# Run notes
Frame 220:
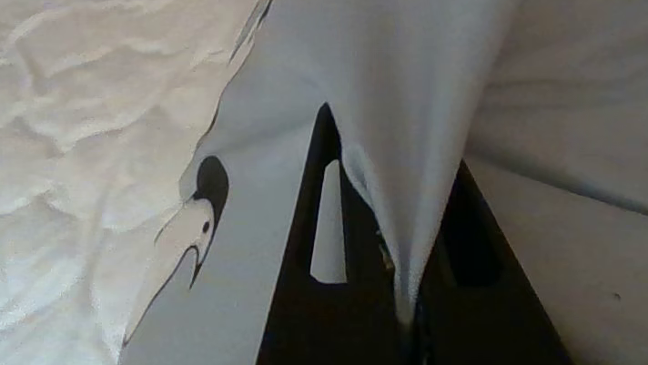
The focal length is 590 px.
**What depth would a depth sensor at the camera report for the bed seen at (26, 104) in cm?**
97.3

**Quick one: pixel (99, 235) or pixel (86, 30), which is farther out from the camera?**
pixel (86, 30)

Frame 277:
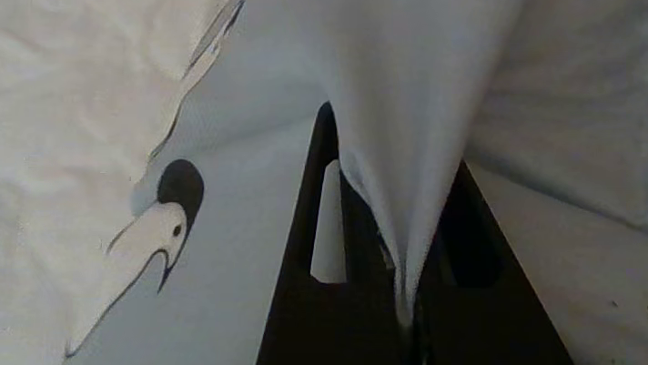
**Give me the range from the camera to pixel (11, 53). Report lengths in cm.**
72.2

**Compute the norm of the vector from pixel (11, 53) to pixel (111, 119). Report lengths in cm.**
21.7

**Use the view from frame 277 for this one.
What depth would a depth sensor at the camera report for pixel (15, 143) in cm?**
62.3

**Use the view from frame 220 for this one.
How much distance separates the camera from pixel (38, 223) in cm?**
80.5

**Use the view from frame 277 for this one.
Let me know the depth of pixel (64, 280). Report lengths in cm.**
50.8

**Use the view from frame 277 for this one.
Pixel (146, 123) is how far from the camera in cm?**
60.4

